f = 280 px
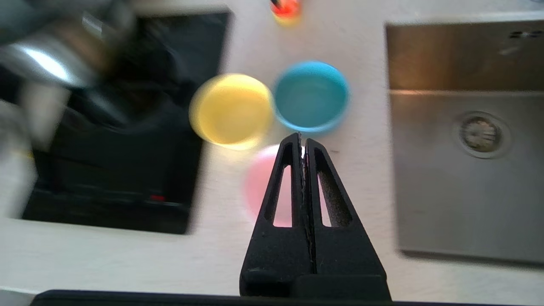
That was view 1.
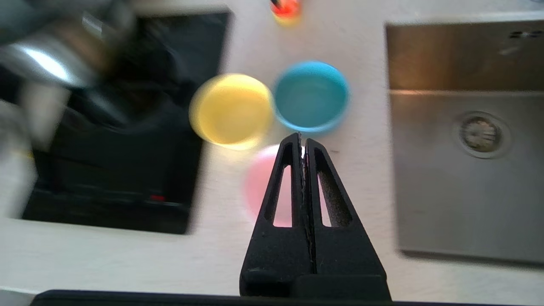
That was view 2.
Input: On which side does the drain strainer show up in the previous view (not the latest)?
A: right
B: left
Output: A
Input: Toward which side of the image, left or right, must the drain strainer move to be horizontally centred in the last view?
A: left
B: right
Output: A
